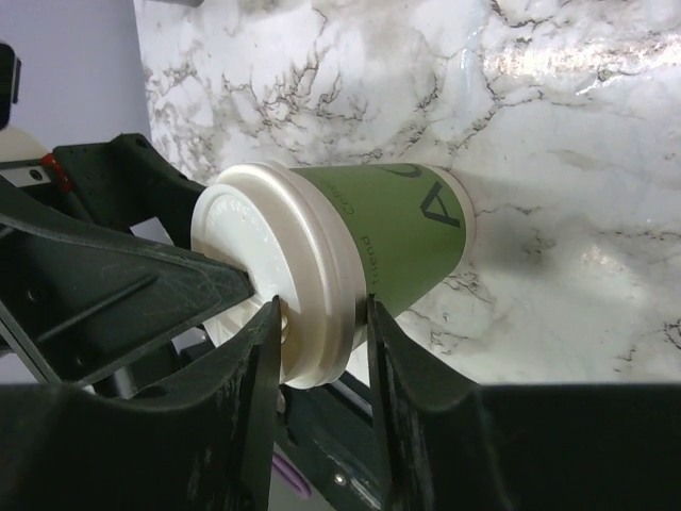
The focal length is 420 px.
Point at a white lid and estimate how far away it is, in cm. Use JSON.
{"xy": [263, 220], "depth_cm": 13.9}
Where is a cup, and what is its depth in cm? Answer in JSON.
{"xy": [322, 238], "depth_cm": 13.7}
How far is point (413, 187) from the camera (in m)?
0.188
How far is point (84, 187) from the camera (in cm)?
21.0
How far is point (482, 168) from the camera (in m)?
0.203
